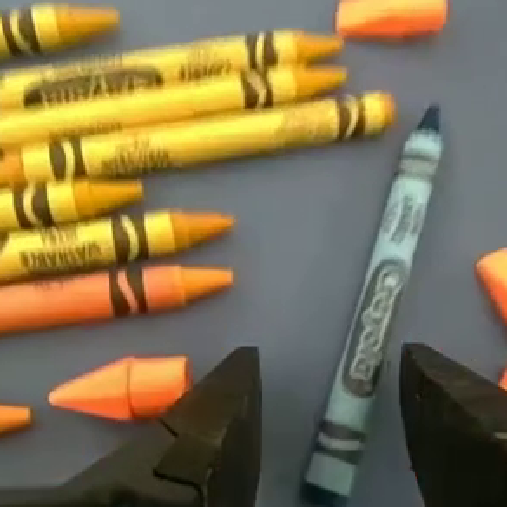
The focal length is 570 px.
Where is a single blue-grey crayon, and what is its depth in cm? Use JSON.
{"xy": [377, 311], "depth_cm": 11.5}
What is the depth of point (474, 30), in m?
0.14
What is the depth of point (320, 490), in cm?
10.4
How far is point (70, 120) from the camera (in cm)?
11.7
